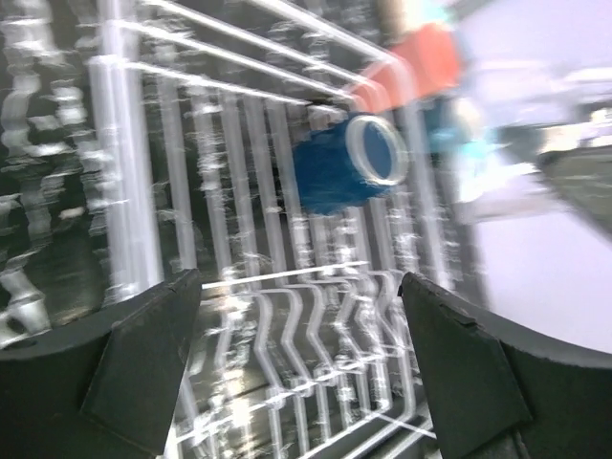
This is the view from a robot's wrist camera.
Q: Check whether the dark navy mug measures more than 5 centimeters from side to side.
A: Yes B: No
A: A
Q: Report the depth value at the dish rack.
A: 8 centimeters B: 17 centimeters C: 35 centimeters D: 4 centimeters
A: C
